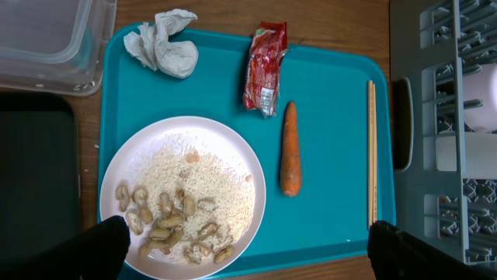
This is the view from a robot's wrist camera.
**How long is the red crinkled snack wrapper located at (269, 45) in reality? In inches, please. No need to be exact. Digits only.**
5

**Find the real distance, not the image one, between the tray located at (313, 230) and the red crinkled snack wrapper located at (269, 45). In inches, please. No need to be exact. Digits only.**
10

